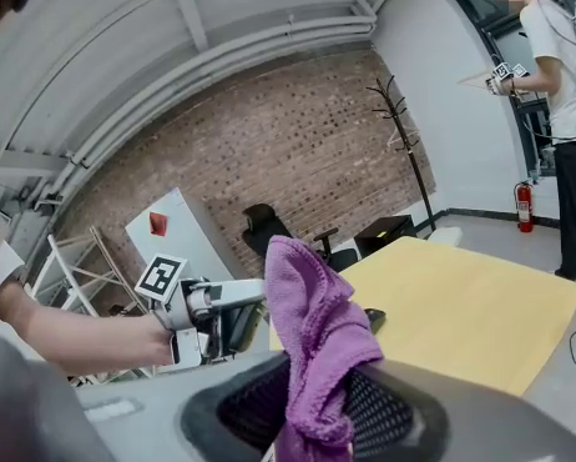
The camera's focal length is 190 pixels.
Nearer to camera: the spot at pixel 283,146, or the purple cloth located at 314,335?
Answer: purple cloth located at 314,335
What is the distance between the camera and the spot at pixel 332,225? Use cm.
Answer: 202.0
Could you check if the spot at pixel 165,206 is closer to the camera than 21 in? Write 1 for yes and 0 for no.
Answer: 0
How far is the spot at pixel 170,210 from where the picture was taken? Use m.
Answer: 1.263
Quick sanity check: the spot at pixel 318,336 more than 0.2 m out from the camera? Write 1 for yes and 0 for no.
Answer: 0
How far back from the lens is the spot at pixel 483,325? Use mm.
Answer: 194
